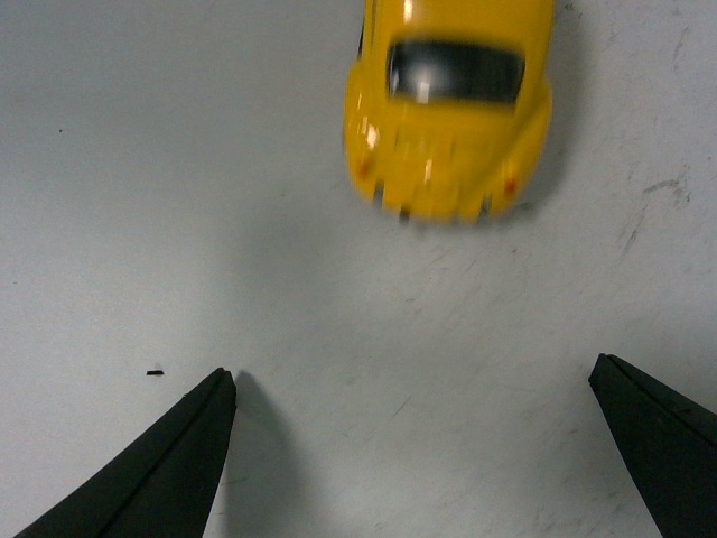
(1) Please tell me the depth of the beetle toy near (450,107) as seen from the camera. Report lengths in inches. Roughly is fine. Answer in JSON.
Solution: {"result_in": 3}
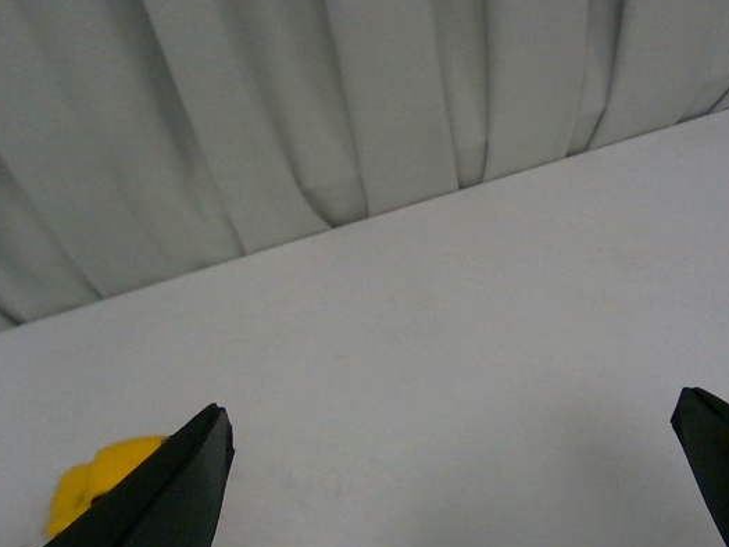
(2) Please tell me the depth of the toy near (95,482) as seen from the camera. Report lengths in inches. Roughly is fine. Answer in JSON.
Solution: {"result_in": 13}
